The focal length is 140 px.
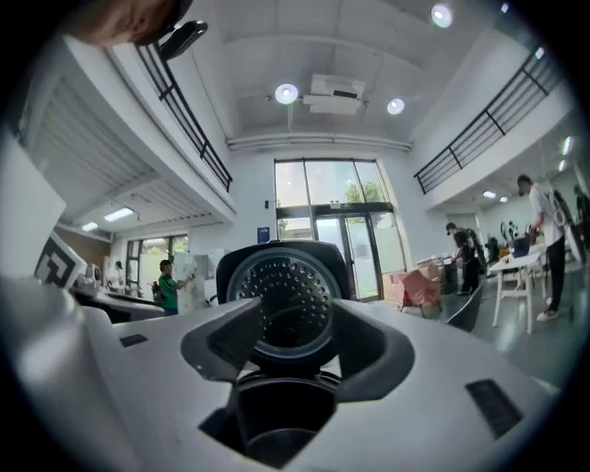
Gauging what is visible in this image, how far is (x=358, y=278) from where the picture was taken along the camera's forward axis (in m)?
3.27

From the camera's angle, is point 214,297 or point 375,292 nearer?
point 214,297

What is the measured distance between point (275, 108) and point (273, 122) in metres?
0.49

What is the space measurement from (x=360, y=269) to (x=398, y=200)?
2376 mm

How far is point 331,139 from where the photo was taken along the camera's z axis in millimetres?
3637

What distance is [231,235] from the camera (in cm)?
321.7

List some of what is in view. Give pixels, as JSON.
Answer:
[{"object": "pot", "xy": [276, 416]}]

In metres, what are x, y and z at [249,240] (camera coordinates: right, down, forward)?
(-1.069, 0.161, 3.202)

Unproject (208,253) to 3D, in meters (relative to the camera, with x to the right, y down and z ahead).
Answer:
(-1.907, 0.439, 2.804)

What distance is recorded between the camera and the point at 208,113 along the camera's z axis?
2333 mm

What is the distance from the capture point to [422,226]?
3.35m

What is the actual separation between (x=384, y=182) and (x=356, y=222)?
73.32 inches

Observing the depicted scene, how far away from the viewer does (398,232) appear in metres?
3.57

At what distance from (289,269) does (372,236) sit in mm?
3940

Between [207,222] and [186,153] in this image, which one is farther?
[207,222]

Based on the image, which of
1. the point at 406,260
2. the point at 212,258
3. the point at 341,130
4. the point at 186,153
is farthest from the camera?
the point at 341,130

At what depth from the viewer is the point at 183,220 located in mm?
3219

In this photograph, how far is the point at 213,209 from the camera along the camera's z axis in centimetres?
250.4
